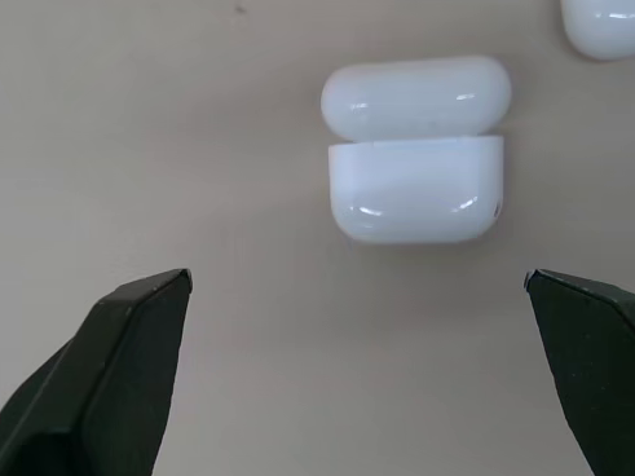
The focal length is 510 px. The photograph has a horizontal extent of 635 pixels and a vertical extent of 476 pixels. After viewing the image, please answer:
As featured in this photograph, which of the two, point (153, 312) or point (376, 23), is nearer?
point (153, 312)

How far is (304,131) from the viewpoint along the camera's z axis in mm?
154

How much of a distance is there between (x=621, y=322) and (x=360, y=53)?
108 mm

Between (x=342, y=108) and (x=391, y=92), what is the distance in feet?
0.043

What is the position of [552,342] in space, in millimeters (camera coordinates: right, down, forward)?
(43, 19, 92)

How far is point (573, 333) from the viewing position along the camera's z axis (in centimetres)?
8.5

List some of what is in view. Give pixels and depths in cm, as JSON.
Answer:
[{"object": "white case", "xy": [417, 153], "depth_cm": 13.5}]

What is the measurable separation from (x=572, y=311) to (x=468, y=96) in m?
0.066

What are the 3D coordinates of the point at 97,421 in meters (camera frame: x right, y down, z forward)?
(-0.027, 0.022, 0.061)

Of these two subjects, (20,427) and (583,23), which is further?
(583,23)

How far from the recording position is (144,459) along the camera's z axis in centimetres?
7.3

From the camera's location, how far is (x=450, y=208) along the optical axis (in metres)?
0.134

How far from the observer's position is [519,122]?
0.145 meters

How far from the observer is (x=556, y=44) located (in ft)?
0.466

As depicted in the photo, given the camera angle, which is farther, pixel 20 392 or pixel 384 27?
pixel 384 27

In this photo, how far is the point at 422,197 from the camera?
0.443ft

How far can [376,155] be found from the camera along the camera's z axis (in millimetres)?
138

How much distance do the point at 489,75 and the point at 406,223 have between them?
0.140 feet
